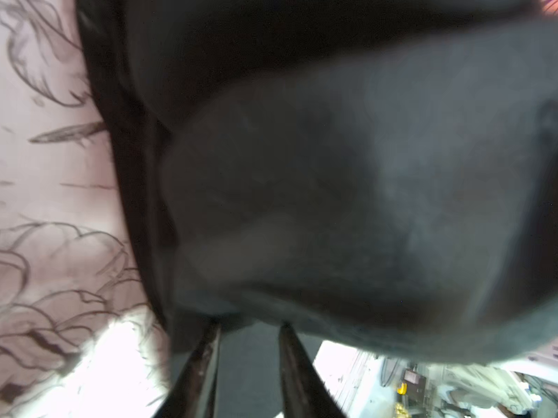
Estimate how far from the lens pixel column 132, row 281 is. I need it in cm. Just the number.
9.5
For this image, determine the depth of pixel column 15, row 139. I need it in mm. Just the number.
62
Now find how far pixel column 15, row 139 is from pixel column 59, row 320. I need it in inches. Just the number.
2.3
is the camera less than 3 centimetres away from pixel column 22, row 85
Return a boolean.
False
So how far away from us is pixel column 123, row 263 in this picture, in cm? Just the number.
9.1
